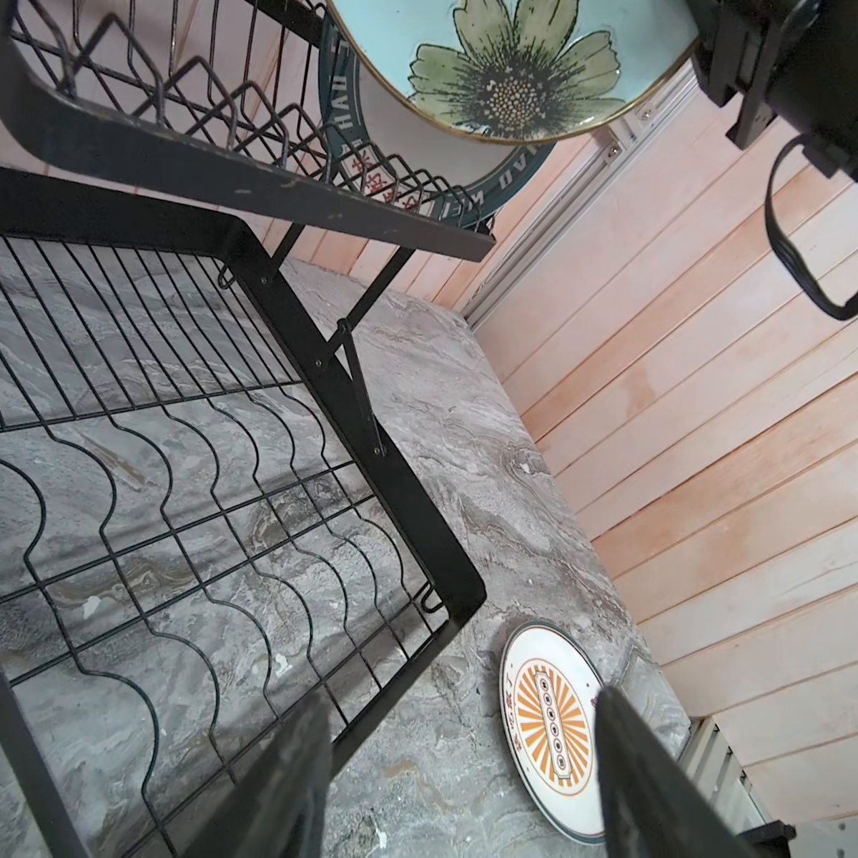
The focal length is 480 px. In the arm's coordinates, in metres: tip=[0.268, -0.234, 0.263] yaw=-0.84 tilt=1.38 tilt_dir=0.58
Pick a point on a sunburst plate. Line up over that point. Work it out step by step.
Sunburst plate: at (548, 728)
Spot straight below the gripper: below the image
Gap right in the image ≈ 0.315 m
Gap up in the image ≈ 0.145 m
Image right, in the arm's axes = (cos(yaw), sin(yaw)) = (cos(-0.84), sin(-0.84)) = (0.667, -0.745)
Image up, in the arm's axes = (-sin(yaw), cos(yaw)) = (0.745, 0.667)
Move = gap right × image right + gap up × image up = 0.315 × (0.667, -0.745) + 0.145 × (0.745, 0.667) = (0.318, -0.138) m
Target = tip + move = (0.268, -0.234) + (0.318, -0.138) = (0.586, -0.372) m
Length of the move = √(0.318² + (-0.138)²) = 0.347 m
Lined up before moving (within 0.02 m)? 0.347 ≥ 0.02, so no
